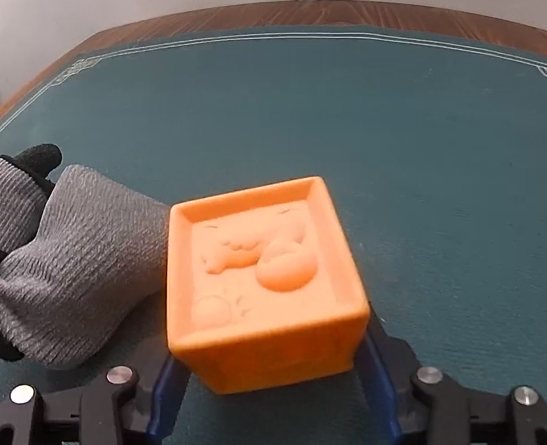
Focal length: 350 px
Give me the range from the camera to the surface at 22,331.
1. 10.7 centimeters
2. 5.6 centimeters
1
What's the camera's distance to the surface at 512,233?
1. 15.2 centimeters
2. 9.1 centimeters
1
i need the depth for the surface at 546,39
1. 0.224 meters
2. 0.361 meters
2
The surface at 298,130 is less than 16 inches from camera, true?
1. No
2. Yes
2
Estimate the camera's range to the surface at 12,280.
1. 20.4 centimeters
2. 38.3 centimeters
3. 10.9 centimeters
3
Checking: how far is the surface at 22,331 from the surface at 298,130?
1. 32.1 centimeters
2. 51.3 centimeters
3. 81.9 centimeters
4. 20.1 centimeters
4
